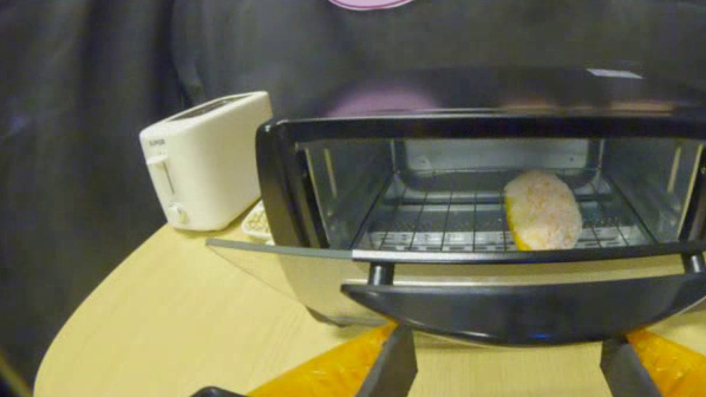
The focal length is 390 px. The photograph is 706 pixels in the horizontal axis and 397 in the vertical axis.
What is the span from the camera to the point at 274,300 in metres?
0.364

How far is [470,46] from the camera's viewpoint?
0.618 m

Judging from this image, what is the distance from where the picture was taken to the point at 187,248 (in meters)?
0.498

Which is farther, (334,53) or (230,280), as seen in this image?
(334,53)

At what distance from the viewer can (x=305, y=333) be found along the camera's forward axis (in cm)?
31.5

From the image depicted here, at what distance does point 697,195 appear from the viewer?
170 millimetres

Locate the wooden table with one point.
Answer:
[142,330]

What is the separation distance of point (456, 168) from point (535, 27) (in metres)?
0.382

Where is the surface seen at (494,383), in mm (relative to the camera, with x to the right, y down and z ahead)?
(84, 150, 230)

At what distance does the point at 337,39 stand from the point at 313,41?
0.174 ft

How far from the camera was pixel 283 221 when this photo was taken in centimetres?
24.6

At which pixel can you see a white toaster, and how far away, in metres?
[207, 158], 0.495 metres

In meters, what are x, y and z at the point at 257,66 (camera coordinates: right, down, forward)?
(-0.232, -0.311, 0.792)

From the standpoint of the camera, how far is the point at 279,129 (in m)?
0.215

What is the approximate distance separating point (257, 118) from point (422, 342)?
456mm

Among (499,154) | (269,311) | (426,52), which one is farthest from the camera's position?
(426,52)

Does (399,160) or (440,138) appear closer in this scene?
(440,138)

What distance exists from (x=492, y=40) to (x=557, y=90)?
46.1 cm

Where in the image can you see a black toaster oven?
[520, 147]

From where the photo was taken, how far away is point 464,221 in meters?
0.339
